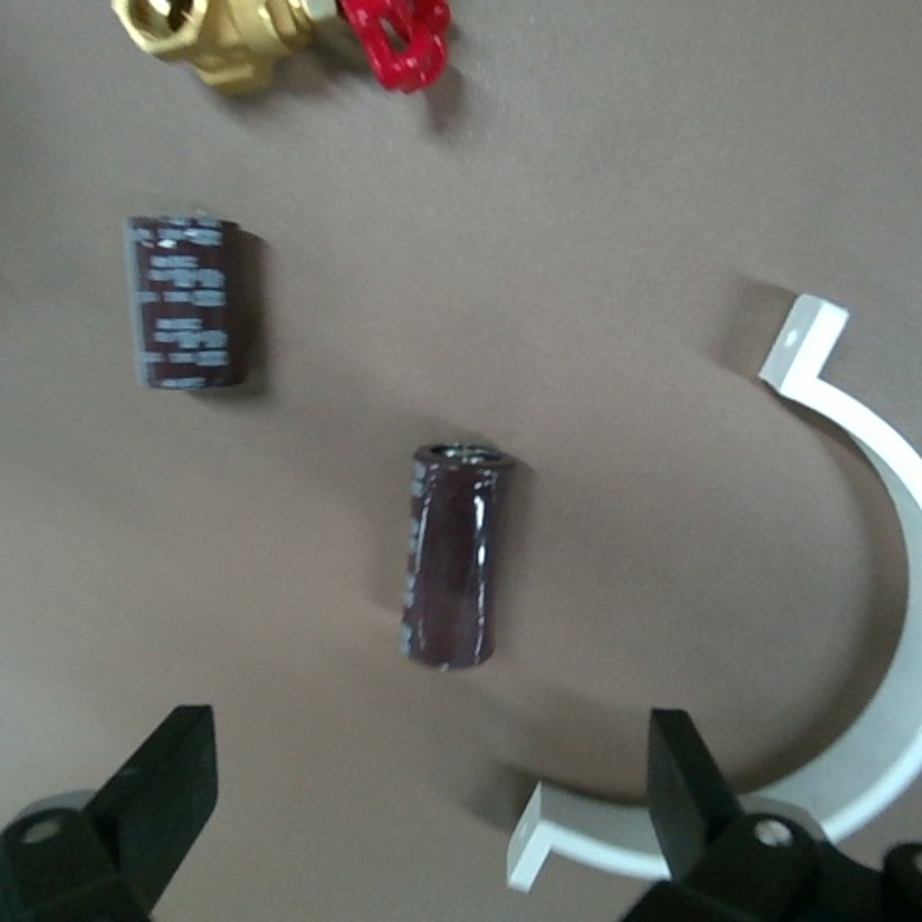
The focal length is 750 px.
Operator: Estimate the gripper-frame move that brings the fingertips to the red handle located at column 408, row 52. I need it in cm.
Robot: left by 0.6 / up by 15.9 / forward by 2.5
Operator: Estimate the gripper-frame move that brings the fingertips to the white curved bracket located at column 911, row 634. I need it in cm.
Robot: right by 14.1 / up by 0.7 / forward by 6.1
